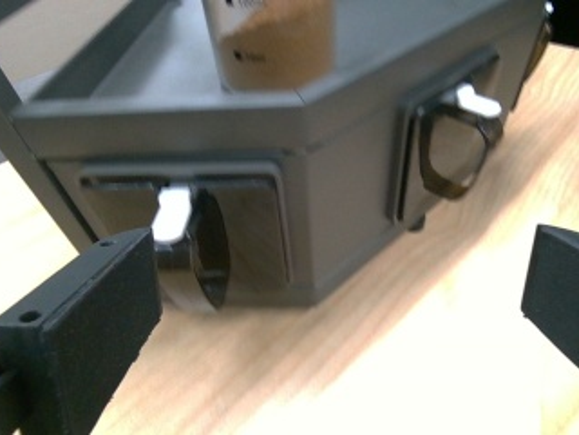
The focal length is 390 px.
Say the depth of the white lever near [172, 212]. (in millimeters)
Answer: 120
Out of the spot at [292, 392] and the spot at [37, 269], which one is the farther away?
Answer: spot at [37, 269]
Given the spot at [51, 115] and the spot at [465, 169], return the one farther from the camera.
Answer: spot at [465, 169]
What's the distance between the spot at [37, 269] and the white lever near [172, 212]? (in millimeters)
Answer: 152
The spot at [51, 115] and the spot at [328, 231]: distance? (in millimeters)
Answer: 100
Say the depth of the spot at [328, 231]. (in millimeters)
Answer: 154
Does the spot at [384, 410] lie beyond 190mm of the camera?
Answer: No
